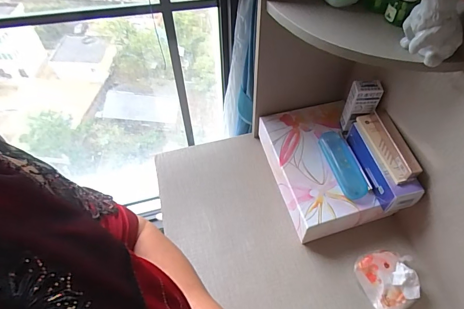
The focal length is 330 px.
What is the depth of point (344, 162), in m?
0.617
